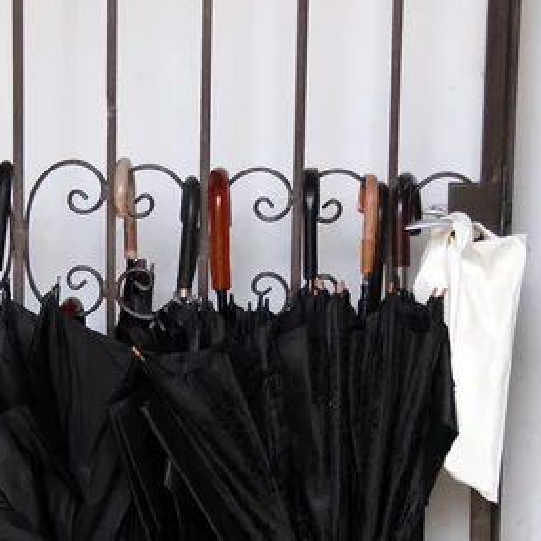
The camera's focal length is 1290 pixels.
Q1. What's the camera's distance to the white fabric @ (477, 336), in metres? Round it. Just the number.
A1. 1.6

Q2. How far does the camera sit from the curved umbrella handle @ (220, 229), in metres? Round it. Just the number.
A2. 1.7

Q3. Determine the distance from the black umbrella @ (319, 490) to the white fabric @ (477, 336). I need it in metres. Round it. Just the number.
A3. 0.3

Q4. Find the distance between the black umbrella @ (319, 490) and the camera. I need it in metres. Round it. Just the number.
A4. 1.6

Q5. What's the spatial distance between the metal scroll curl @ (80, 210) and the curved umbrella handle @ (220, 229), in metres? Round it. Just the number.
A5. 0.2

Q6. Along the viewing direction, how far away is the metal scroll curl @ (80, 210), in metres? Round it. Just the number.
A6. 1.8

Q7. Can you tell how far point (277, 421) is from the camera, in metres? Round it. Just the number.
A7. 1.6

